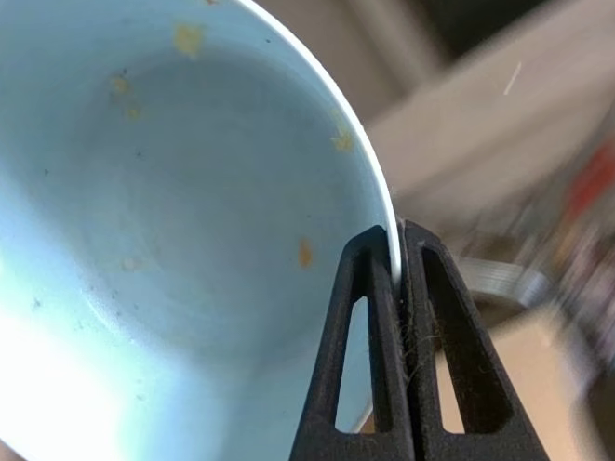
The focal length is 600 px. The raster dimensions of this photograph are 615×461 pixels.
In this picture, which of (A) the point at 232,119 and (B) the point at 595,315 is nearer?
(A) the point at 232,119

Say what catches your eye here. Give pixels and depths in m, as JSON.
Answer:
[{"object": "dish", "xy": [119, 238], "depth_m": 0.198}]

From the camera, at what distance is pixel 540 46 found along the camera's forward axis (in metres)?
1.56

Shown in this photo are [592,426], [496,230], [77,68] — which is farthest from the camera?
[496,230]

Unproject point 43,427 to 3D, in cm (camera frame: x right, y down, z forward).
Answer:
(-7.2, 5.4, 16.5)

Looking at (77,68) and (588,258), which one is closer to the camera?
(77,68)

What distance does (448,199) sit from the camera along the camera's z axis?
1740 millimetres

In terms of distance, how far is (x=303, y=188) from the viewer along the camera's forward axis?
0.17 m

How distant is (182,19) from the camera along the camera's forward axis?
0.495 ft

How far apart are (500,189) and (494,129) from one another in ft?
0.55

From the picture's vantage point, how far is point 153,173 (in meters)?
0.19

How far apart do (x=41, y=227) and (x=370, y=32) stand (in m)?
3.38

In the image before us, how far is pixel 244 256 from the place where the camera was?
0.19 m

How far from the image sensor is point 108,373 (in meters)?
0.18

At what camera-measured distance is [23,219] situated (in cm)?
18.4

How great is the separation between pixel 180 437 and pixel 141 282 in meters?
0.05

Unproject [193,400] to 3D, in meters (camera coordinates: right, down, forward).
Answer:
(-0.035, 0.052, 0.184)
